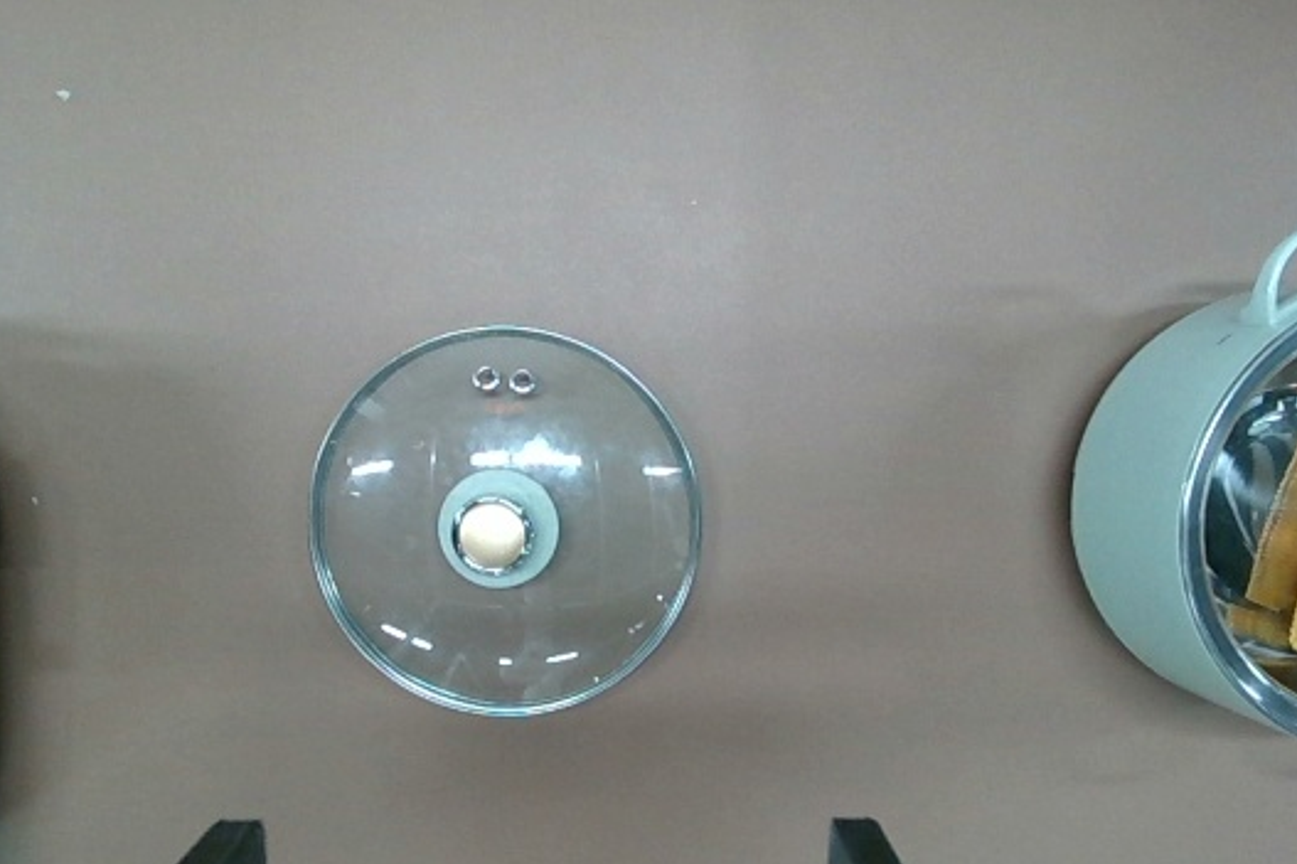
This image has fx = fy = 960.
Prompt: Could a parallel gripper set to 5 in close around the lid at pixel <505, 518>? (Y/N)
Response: N.

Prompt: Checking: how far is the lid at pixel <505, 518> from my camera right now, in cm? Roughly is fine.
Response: Around 53 cm.

